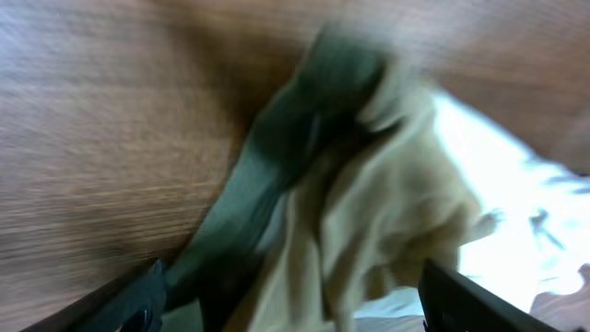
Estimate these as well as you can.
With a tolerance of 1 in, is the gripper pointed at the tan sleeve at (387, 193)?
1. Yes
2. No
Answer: 2. No
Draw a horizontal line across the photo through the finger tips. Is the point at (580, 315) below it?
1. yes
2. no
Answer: 1. yes
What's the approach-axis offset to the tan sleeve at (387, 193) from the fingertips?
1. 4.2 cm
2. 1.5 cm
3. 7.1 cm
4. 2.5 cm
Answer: 1. 4.2 cm
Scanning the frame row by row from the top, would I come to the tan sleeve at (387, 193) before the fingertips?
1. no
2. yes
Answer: 2. yes
